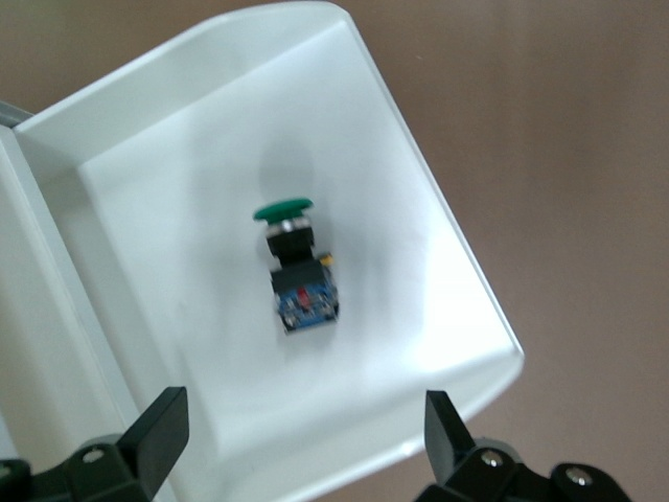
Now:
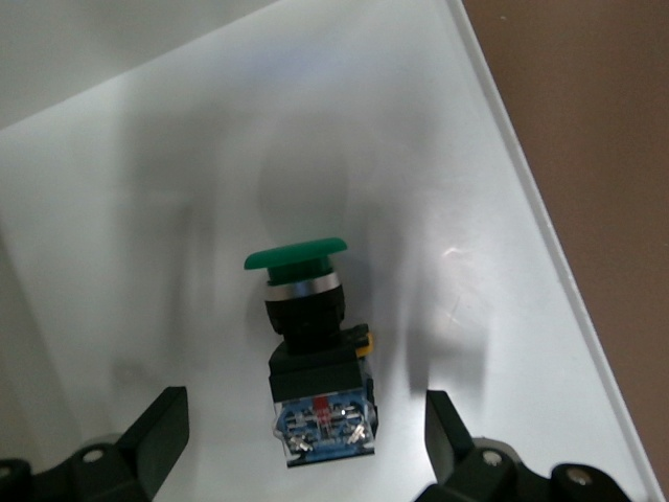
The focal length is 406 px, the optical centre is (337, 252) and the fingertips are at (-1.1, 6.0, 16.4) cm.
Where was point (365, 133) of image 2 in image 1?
[322, 137]
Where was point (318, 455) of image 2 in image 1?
[303, 325]
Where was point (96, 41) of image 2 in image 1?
[173, 91]
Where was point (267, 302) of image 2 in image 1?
[267, 239]
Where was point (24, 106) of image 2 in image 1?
[125, 132]
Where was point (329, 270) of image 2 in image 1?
[303, 216]
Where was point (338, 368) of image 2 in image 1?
[310, 270]
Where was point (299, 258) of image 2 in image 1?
[284, 209]
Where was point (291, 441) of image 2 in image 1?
[286, 319]
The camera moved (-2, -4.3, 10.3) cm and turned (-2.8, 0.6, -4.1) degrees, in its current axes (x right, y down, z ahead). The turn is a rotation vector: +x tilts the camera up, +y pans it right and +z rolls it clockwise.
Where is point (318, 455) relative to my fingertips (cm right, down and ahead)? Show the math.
Match in image 1: (303, 325)
Lens distortion: small
Without the rotation = (303, 325) rotated by (2.8, -0.6, 4.1) degrees = (295, 302)
Shift in y = 302 - 455 = -153 px
Pixels from centre = 302 - 252 = 50 px
Depth = (focal length * move down - pixels from centre * move ahead) / shift = (406 * (-4.3) - 50 * 10.3) / (-153) = (-1745.8 - 515) / (-153) = -2260.8 / (-153) = 14.8 cm
Right of the camera = (x - centre x) * depth / focal length = (318 - 337) * 14.8 / 406 = -0.7 cm
Down from the camera = (y - centre y) * depth / focal length = (455 - 252) * 14.8 / 406 = 7.4 cm
Offset = (right, down, depth) - fingertips = (-0.7, 7.4, 14.8) - (-1.1, 6.0, 16.4) = (0.4, 1.4, -1.6) cm
Between the fingers? maybe
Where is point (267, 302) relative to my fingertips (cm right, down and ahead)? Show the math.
Match in image 1: (267, 239)
Lens distortion: small
Without the rotation = (267, 239) rotated by (2.8, -0.6, 4.1) degrees = (264, 214)
Shift in y = 214 - 302 = -88 px
Pixels from centre = 214 - 252 = -38 px
Depth = (focal length * move down - pixels from centre * move ahead) / shift = (406 * (-4.3) - (-38) * 10.3) / (-88) = (-1745.8 - (-391.4)) / (-88) = -1354.4 / (-88) = 15.4 cm
Right of the camera = (x - centre x) * depth / focal length = (267 - 337) * 15.4 / 406 = -2.7 cm
Down from the camera = (y - centre y) * depth / focal length = (302 - 252) * 15.4 / 406 = 1.9 cm
Offset = (right, down, depth) - fingertips = (-2.7, 1.9, 15.4) - (-1.1, 6.0, 16.4) = (-1.6, -4.1, -1.0) cm
Between the fingers? no
